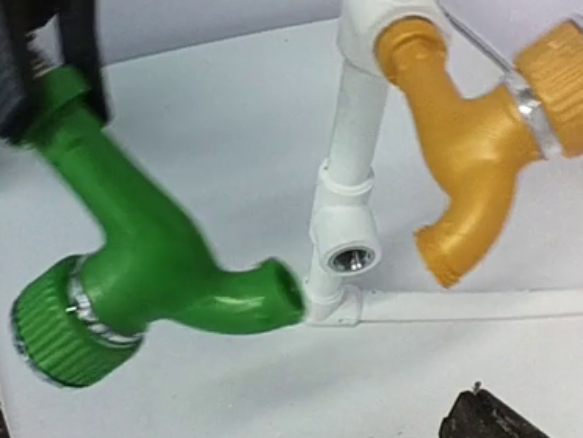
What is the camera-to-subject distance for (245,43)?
0.703 m

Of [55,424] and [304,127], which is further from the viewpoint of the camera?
[304,127]

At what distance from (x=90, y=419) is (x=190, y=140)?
315 millimetres

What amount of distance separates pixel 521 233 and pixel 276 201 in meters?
0.258

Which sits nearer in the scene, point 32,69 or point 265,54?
point 32,69

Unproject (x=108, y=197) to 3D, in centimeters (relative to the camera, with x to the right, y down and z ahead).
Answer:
(-4.8, -0.5, 13.8)

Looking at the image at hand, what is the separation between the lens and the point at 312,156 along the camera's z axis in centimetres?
57.6

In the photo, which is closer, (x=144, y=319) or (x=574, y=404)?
(x=144, y=319)

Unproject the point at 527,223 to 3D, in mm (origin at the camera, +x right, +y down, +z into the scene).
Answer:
(252, 10, 543)

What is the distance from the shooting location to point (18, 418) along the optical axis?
0.368 metres

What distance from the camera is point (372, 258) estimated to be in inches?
12.88

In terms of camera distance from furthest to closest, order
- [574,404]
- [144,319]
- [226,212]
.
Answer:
[226,212], [574,404], [144,319]

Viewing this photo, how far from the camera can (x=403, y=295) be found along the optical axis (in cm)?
47.1

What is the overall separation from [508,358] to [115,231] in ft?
1.332

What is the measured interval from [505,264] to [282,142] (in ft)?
0.880

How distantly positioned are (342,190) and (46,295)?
0.201 meters

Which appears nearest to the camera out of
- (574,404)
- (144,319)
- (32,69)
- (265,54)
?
(32,69)

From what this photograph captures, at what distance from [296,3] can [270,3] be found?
0.043 meters

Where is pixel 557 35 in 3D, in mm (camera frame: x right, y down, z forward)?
(82, -53, 144)

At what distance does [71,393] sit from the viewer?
388 mm

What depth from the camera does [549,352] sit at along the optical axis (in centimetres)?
45.0

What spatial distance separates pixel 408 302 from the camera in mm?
468

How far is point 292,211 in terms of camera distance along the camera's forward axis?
526 mm
